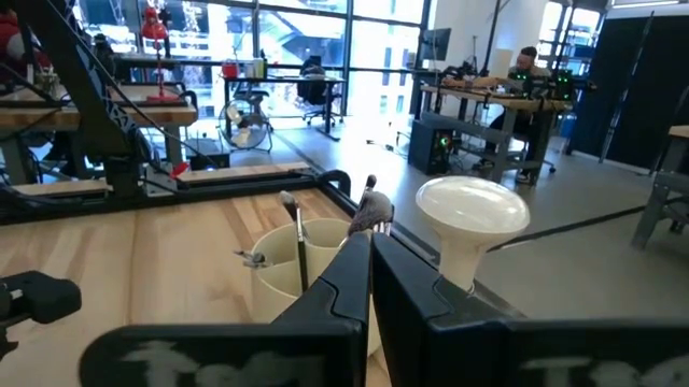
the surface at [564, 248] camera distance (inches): 88.1
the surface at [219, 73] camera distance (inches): 149.0
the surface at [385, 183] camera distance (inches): 121.5
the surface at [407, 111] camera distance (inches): 209.8
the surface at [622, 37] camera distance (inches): 147.7
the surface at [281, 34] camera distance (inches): 173.9
